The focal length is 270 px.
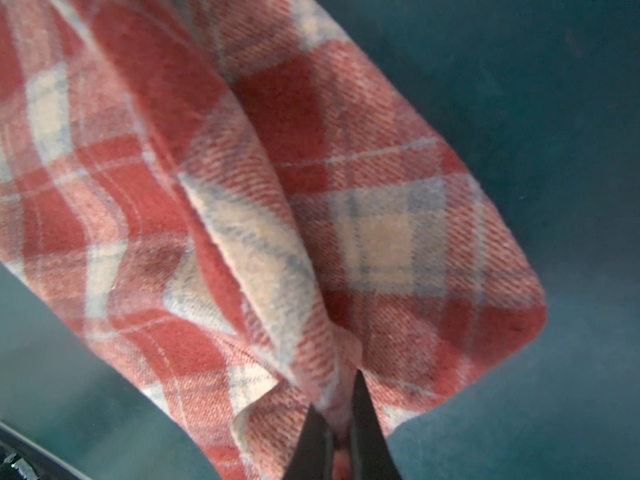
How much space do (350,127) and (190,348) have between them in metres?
0.135

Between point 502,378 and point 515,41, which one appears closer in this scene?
point 515,41

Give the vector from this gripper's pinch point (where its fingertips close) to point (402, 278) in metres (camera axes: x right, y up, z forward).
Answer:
(0.029, 0.034, 0.012)

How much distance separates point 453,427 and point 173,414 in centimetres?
16.0

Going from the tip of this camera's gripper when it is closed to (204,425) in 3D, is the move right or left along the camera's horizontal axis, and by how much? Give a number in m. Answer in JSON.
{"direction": "left", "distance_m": 0.072}

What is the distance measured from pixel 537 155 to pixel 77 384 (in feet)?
1.377

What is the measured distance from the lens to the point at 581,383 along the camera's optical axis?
0.344 ft

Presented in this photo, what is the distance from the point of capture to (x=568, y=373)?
10.6 centimetres

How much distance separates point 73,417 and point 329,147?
419 millimetres

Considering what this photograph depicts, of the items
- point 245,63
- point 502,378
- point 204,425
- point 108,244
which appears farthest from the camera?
point 204,425

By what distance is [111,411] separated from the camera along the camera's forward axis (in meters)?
0.283

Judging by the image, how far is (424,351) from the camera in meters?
0.110

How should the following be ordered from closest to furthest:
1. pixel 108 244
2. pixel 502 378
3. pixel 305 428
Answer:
pixel 305 428
pixel 502 378
pixel 108 244

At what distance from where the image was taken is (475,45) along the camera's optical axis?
0.090m

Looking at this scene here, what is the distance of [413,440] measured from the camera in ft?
0.478

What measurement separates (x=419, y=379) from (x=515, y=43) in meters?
0.123

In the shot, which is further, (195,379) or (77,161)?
(195,379)

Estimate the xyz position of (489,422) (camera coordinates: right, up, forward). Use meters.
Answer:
(0.081, -0.081, 0.125)

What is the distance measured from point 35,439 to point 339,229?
21.44 inches

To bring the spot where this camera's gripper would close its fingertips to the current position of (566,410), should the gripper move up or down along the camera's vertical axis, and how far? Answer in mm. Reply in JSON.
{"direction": "down", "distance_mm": 20}

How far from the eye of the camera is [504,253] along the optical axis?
92mm

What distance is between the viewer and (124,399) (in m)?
0.265

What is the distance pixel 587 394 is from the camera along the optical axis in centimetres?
10.5

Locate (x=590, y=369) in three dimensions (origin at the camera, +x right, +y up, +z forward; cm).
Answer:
(10.8, -4.9, 10.2)

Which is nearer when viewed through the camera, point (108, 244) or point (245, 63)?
point (245, 63)

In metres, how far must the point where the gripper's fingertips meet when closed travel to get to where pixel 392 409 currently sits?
0.043

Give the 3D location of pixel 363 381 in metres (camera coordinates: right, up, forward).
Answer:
(0.014, -0.042, 0.087)
